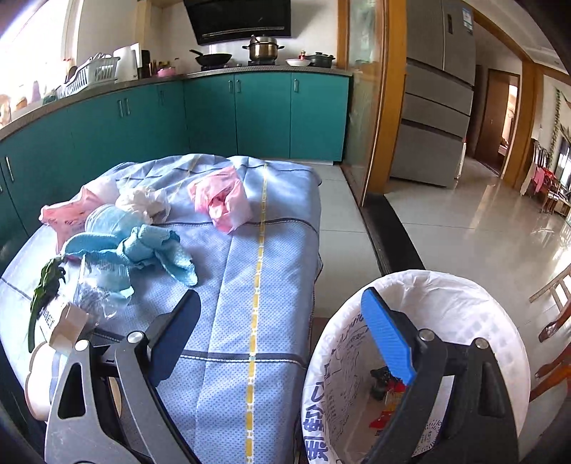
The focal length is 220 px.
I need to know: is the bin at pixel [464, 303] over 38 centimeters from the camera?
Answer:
no
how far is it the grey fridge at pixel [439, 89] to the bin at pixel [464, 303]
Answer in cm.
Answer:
167.9 centimeters
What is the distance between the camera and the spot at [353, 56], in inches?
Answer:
47.7 inches
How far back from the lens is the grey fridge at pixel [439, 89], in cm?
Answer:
104.0 centimeters
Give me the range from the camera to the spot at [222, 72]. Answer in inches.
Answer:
49.7 inches
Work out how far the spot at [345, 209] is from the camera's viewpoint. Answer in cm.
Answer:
121.1 centimeters
